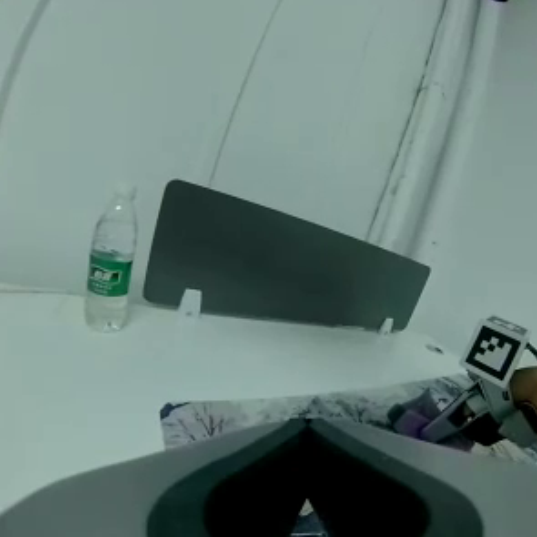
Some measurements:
Query: Width across the dark grey divider panel, please. Report lengths in millimeters.
Result: Roughly 242 millimetres
